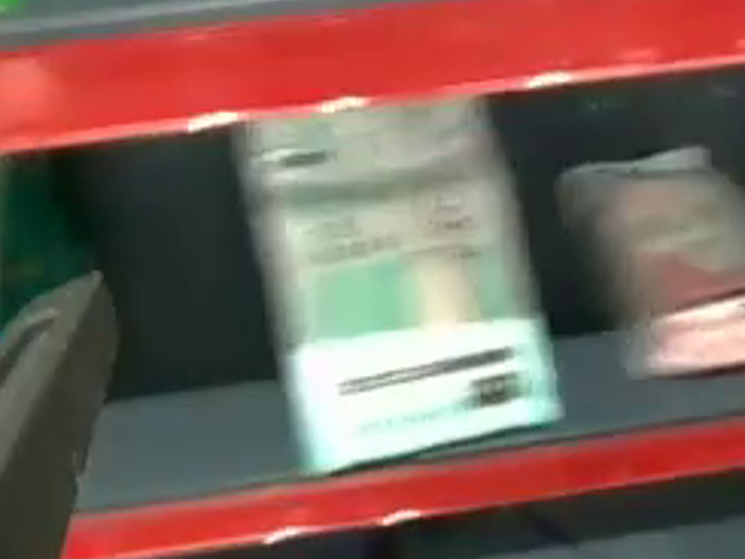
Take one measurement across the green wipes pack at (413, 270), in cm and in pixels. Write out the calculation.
True span ≈ 18.3 cm
Edges: (276, 301), (522, 246)
Apparent span = √((522 - 276)² + (301 - 246)²) = 252 px
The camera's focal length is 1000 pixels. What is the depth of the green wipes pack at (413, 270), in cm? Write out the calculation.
Depth = focal length × true span / apparent span = 1000 × 18.3 / 252 = 72.6 cm
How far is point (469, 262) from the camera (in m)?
0.725
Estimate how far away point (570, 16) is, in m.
0.399
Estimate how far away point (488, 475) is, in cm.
73.1
